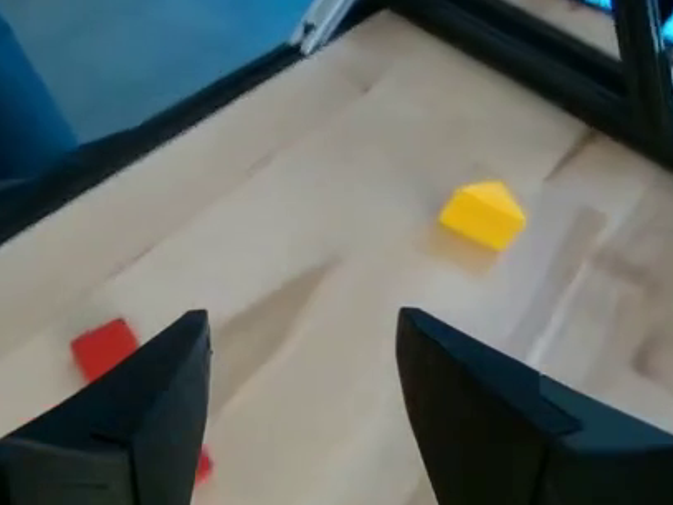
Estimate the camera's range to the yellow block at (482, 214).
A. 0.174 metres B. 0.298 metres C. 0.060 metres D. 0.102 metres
B
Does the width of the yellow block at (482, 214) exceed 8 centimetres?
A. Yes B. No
B
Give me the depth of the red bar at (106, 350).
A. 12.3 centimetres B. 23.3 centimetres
B
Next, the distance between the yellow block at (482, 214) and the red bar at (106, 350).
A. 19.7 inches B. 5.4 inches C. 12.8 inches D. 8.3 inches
D
